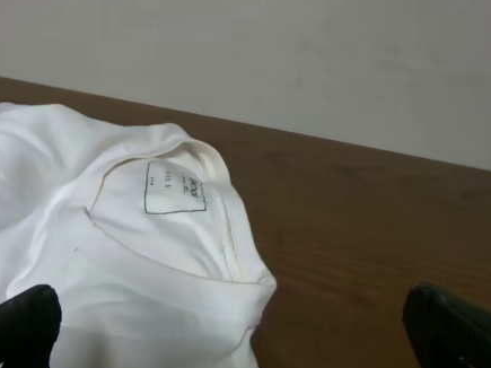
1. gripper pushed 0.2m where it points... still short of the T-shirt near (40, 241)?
No.
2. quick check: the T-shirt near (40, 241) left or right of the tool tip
I'd say left.
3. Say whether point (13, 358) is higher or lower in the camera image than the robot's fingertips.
In the camera image, point (13, 358) appears lower than the robot's fingertips.
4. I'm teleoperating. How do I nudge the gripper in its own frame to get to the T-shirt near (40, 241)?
The gripper should go 0.110m to the left, 0.054m down and 0.099m forward.
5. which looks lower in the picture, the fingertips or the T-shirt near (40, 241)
The fingertips are lower in the picture.
